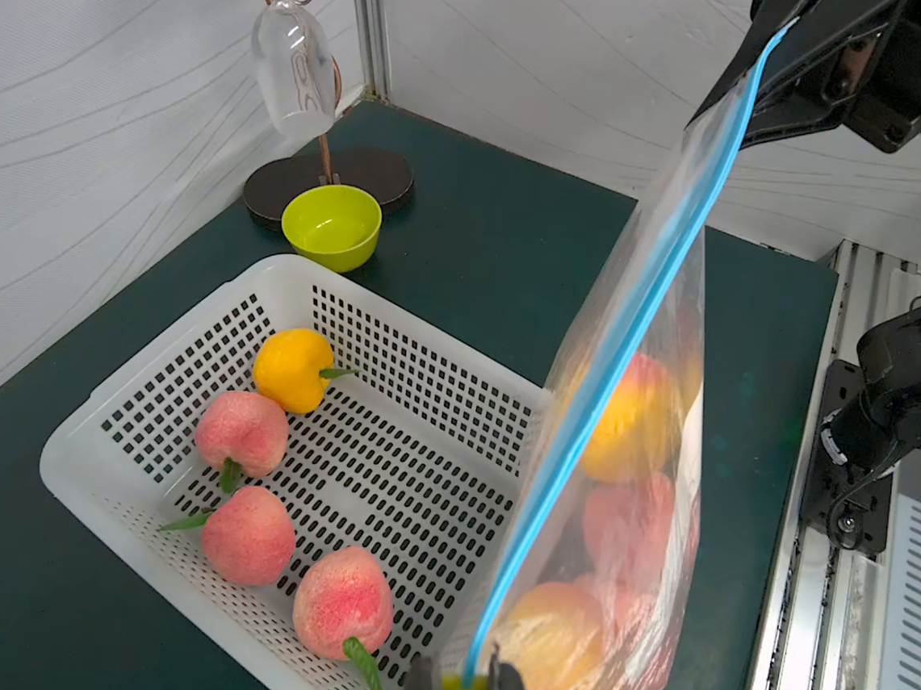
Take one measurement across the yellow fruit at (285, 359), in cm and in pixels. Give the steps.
Real size: about 6.9 cm
Opposite edges: (264, 341), (324, 393)
Size in pixels = sqrt((324 - 264)^2 + (393 - 341)^2) = 79 px
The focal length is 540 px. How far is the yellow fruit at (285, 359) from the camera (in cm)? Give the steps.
Distance from the camera = focal length * real size / size in pixels = 540 * 6.9 / 79 = 47.2 cm
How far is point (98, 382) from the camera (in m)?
0.549
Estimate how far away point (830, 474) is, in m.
0.509
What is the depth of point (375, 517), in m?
0.476
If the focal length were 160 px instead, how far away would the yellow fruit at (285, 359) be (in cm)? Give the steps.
Distance from the camera = focal length * real size / size in pixels = 160 * 6.9 / 79 = 14.0 cm
